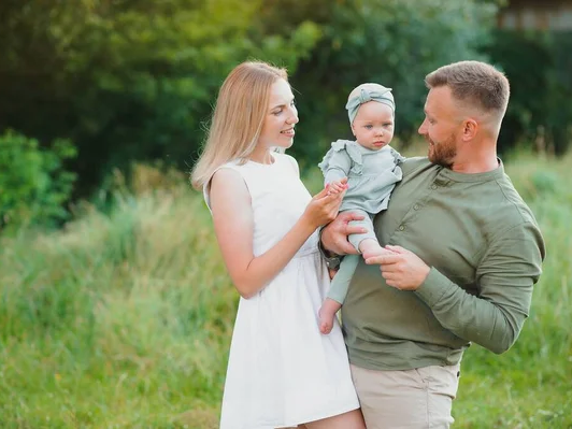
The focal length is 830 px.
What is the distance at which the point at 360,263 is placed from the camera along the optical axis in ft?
10.1

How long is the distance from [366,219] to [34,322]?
4.20 metres

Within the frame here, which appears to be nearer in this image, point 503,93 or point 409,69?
point 503,93

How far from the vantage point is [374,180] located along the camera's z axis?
3094 millimetres

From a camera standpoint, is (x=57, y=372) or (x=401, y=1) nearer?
(x=57, y=372)

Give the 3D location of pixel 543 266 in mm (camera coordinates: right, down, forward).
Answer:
(2044, 410, 6541)

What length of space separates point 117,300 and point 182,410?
56.1 inches

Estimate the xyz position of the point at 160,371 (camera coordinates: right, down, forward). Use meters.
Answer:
(-0.86, 1.08, 5.73)

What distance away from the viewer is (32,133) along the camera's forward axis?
37.2 feet

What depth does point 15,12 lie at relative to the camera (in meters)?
9.06

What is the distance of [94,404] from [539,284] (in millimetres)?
3365

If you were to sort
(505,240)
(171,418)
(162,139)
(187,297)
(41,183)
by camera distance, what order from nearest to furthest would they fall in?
(505,240), (171,418), (187,297), (41,183), (162,139)

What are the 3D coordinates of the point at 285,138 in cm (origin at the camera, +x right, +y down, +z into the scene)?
(0, -30, 326)

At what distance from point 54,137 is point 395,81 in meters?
5.12

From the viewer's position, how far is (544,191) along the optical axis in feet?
30.7

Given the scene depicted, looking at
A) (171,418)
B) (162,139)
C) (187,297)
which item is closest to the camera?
(171,418)

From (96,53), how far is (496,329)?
8.47m

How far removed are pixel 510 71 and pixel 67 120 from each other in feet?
27.6

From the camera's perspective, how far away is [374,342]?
3046mm

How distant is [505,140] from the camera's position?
51.1 ft

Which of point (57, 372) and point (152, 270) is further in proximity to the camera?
point (152, 270)

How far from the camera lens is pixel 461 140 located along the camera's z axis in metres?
3.01

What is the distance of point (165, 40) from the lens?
10692mm
